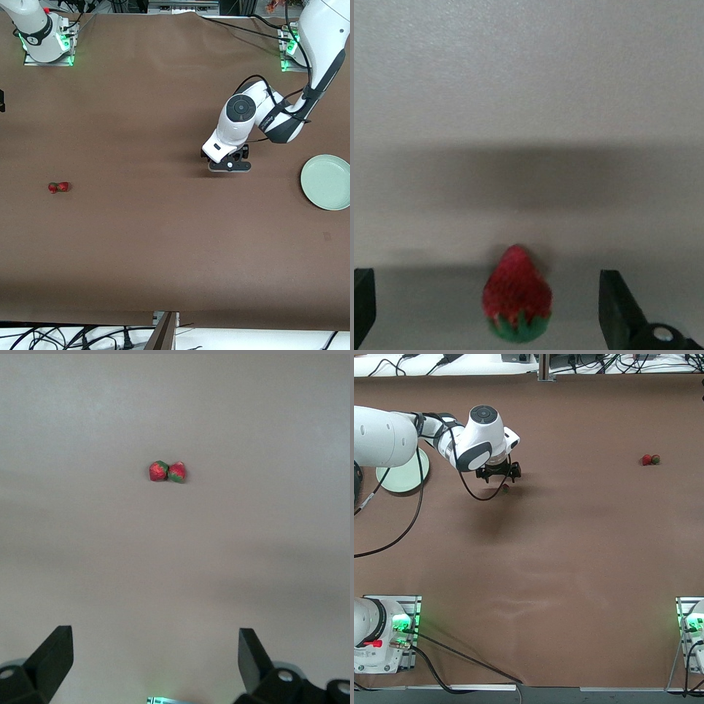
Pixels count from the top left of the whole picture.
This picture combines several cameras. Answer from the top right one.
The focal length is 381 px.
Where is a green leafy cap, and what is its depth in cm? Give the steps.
Position in the image: (521, 329)
Edge pixels: (488, 323), (545, 329)
Span in the image = √((545 − 488)² + (329 − 323)²) = 57 px
Real span ≈ 2.5 cm
Distance = focal length × real span ÷ span in the image = 381 × 2.5 ÷ 57 = 16.7 cm
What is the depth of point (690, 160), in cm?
17.6
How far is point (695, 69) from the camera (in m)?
0.17
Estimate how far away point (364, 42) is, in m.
0.17
